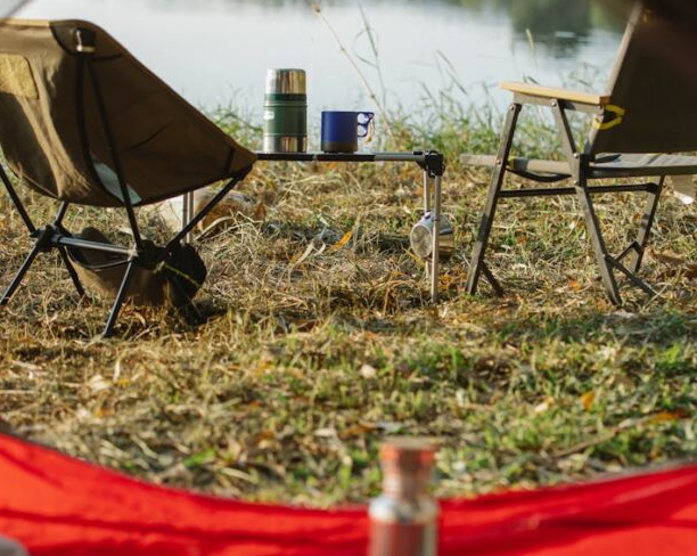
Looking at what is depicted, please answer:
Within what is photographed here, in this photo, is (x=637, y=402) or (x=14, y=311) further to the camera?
(x=14, y=311)

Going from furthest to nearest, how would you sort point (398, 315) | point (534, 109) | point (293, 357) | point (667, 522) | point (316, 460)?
point (534, 109)
point (398, 315)
point (293, 357)
point (316, 460)
point (667, 522)

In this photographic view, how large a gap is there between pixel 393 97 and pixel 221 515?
535 centimetres

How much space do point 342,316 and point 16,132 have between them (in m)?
1.20

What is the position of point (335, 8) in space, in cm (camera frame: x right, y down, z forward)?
(-10, -216, 1022)

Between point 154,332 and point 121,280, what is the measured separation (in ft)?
1.15

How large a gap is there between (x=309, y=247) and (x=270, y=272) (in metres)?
0.21

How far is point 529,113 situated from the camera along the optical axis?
23.9 feet

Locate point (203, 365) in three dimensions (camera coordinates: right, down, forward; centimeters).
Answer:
(-40, 24, 353)

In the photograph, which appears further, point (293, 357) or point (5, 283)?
point (5, 283)

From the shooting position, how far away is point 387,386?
3.28 meters

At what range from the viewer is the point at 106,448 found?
9.55 ft

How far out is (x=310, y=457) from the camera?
9.36 ft

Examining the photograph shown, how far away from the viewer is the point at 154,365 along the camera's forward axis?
3.53m

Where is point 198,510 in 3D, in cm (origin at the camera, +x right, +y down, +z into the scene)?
(-28, 44, 239)

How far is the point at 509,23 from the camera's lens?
10864 mm

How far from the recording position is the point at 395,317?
164 inches

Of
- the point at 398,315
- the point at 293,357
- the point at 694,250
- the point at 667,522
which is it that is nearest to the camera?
the point at 667,522

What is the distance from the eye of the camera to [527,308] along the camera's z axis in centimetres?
422

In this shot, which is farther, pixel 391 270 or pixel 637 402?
pixel 391 270

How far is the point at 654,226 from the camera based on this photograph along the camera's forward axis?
549 centimetres

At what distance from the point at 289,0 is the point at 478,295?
7.98m

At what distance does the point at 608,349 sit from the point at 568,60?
562 cm
